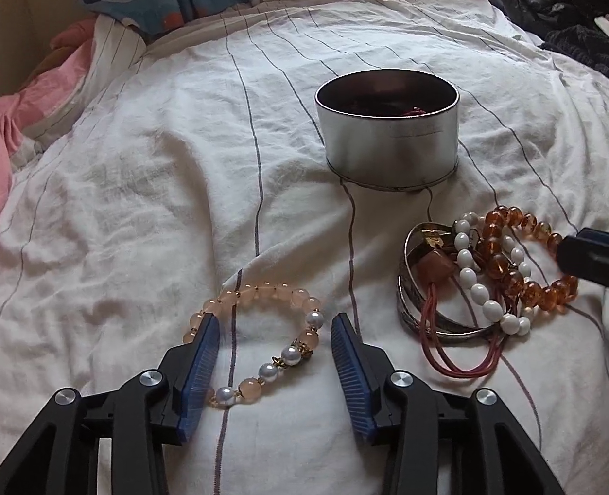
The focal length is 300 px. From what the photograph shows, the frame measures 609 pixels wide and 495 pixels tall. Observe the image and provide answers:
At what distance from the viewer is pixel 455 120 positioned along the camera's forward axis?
0.153 meters

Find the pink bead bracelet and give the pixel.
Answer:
(260, 343)

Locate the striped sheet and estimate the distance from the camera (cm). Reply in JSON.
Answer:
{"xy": [128, 221], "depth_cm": 17.5}

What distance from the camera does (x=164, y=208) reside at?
177mm

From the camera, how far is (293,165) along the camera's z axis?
0.191 m

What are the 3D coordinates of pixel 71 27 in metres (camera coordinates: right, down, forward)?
(-0.627, -0.626, 0.466)

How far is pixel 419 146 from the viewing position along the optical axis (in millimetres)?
154

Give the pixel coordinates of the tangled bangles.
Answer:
[429,313]

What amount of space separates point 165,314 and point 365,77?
0.702ft

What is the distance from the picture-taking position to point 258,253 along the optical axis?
0.148 meters

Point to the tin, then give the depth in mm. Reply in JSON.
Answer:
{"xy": [389, 134], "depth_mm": 150}

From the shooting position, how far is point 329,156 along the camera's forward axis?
0.651 feet

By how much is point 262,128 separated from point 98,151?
17.5 cm

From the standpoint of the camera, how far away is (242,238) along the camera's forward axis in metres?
0.149

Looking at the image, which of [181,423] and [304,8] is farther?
[304,8]

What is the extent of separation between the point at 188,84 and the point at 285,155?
0.290m

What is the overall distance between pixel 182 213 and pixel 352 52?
1.206 feet

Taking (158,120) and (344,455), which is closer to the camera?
(344,455)

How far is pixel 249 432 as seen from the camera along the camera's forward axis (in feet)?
0.269

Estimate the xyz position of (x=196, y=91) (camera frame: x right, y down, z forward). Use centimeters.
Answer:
(-13.3, -19.9, 32.5)

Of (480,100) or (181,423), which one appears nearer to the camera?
(181,423)
